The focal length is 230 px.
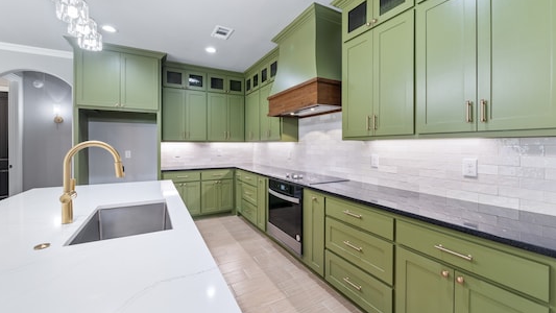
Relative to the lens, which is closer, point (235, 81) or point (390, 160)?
point (390, 160)

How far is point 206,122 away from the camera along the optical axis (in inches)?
168

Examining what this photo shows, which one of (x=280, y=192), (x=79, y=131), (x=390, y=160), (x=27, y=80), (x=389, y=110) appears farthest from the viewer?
(x=27, y=80)

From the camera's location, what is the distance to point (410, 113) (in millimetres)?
1663

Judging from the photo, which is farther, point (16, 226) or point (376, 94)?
point (376, 94)

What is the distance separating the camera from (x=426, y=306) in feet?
4.55

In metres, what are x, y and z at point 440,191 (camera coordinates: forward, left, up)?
(1.80, -1.24, -0.26)

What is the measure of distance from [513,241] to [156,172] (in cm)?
438

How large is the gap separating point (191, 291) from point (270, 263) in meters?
2.16

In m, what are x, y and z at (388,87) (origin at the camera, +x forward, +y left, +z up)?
(1.80, -0.86, 0.55)

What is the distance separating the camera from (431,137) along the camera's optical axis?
61.9 inches

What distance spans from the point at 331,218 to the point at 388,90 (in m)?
1.15

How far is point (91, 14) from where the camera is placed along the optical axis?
2.40 meters

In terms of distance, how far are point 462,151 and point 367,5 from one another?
1.38m

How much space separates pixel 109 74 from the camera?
3283mm

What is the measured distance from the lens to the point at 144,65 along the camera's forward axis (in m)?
3.45

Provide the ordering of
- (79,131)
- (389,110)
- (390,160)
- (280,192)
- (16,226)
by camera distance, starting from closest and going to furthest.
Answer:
1. (16,226)
2. (389,110)
3. (390,160)
4. (280,192)
5. (79,131)

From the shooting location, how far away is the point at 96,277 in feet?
2.30

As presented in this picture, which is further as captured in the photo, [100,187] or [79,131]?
[79,131]

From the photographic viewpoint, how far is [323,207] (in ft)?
6.96

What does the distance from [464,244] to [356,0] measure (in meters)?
2.01

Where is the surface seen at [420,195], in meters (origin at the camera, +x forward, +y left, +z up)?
(1.86, -1.13, -0.30)

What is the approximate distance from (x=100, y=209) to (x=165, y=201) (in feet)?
1.16
